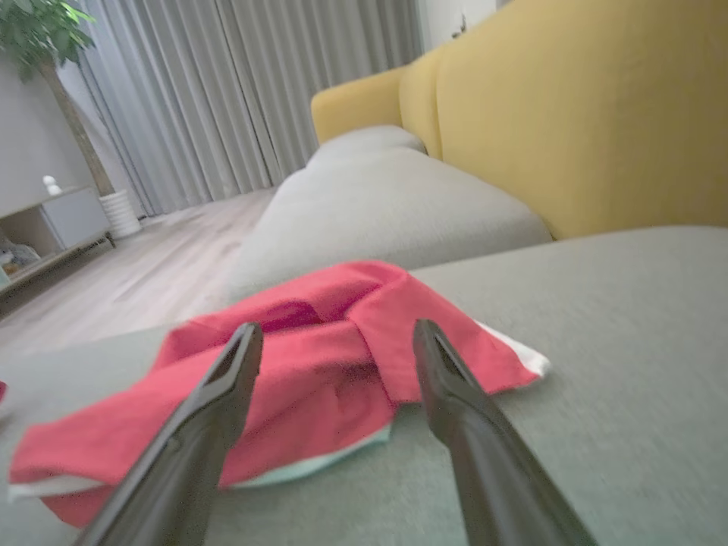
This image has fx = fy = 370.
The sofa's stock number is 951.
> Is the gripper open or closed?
It is open.
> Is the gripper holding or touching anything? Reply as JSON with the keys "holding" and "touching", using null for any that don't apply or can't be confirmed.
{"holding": null, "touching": null}
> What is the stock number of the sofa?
951
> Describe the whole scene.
A crumpled red cloth with some white edging lies on a grey-green sofa seat, with two dark gripper fingers in front of it. The sofa has a yellow back, and beyond it are a wooden floor, grey curtains, a low cabinet and a plant in a white pot.
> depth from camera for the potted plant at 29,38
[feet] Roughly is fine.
8 ft
